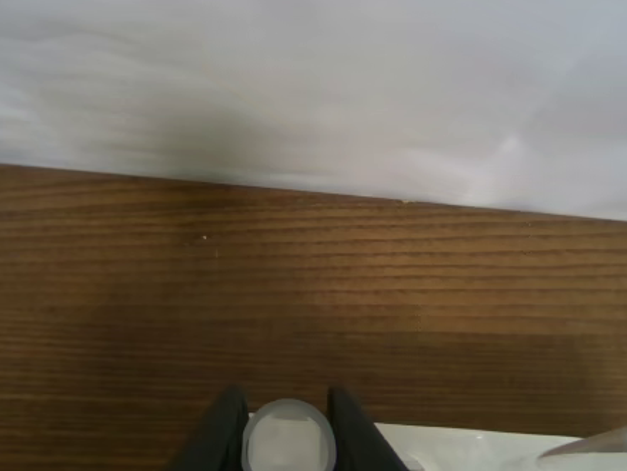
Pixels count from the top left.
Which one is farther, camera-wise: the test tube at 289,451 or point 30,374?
point 30,374

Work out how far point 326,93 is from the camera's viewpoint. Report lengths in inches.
approx. 8.5 in

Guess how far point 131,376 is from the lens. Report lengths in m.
approx. 0.205 m

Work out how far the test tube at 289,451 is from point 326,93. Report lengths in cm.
approx. 17.3 cm

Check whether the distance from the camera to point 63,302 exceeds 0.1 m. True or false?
true

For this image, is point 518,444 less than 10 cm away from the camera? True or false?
false

